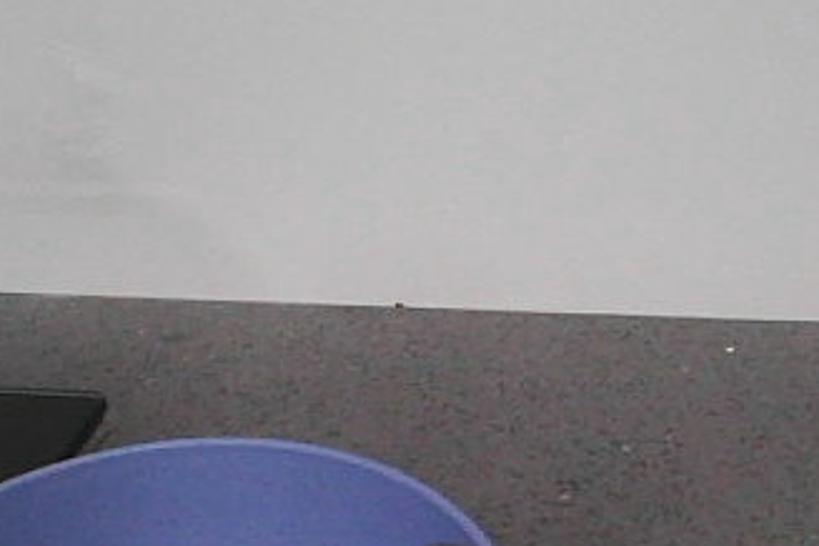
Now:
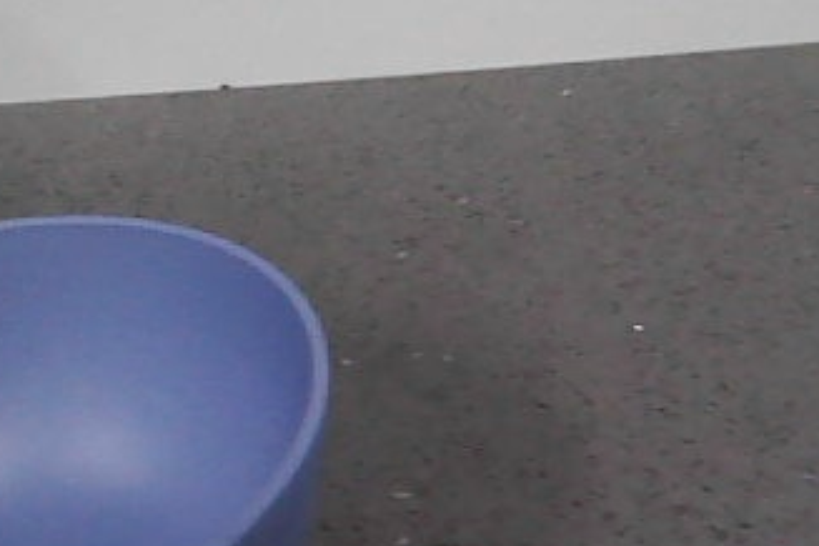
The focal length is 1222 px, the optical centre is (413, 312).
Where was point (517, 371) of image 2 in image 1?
out of view
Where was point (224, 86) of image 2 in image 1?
[398, 304]
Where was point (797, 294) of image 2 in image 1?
out of view
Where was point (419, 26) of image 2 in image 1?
[590, 268]
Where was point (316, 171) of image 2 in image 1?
[484, 401]
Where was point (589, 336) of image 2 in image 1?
out of view
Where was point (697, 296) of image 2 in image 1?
out of view
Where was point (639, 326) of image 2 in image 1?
out of view
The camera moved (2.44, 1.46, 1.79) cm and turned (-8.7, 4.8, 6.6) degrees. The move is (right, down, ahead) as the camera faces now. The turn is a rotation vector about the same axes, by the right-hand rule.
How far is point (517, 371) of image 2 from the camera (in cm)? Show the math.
In image 1: out of view, so can't triangulate
Depth by eye ≈ 35.8 cm
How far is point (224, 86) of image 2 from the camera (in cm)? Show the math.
In image 1: (398, 304)
Lens distortion: small
Corrected for the turn = (398, 304) rotated by (8.7, -4.8, -6.6) degrees = (283, 124)
Disparity in x = 283 − 224 = 59 px
Pixels from centre = 283 − 413 = -130 px
Depth = (focal length × move right − pixels from centre × move ahead) / disparity = (1222 × 2.44 − (-130) × 1.79) / 59 = (2981.68 − (-232.7)) / 59 = 3214.38 / 59 = 54.5 cm
